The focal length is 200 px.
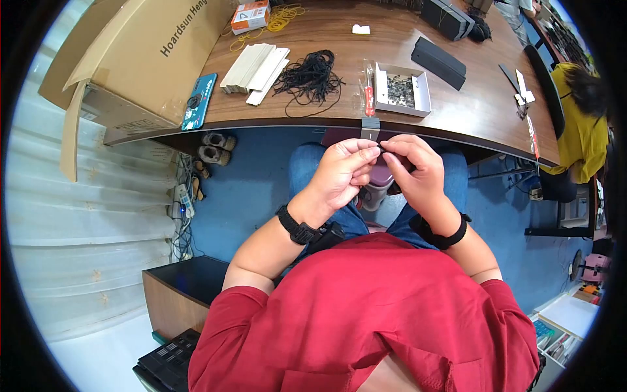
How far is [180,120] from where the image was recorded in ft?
1.33

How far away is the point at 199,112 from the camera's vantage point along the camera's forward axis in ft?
1.30

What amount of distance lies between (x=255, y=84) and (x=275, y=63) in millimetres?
67

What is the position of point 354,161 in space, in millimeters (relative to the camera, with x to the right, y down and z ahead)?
(55, -38, 261)

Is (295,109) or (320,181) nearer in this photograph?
(320,181)

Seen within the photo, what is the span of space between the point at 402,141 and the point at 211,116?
0.40 meters

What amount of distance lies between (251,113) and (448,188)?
0.48m

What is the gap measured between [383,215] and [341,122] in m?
0.81

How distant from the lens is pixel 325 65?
0.35 meters

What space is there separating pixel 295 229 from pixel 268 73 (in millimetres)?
330

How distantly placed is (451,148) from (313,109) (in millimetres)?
364

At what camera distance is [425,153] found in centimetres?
22.6

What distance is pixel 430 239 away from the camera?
30.3 cm

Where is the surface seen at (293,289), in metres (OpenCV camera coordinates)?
(-0.023, 0.113, 0.209)

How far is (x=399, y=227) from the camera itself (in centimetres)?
50.4

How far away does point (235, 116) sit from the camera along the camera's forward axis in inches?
15.33

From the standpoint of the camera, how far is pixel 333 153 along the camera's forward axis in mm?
280

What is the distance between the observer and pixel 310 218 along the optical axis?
0.29 metres

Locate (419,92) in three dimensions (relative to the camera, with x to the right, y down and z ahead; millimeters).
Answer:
(211, -194, 326)
